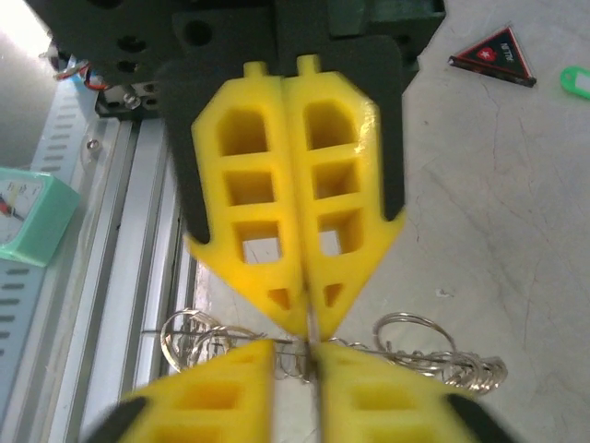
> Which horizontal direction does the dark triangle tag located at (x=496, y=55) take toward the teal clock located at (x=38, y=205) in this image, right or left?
left
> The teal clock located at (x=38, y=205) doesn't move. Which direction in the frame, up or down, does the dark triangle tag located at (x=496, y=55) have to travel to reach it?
down
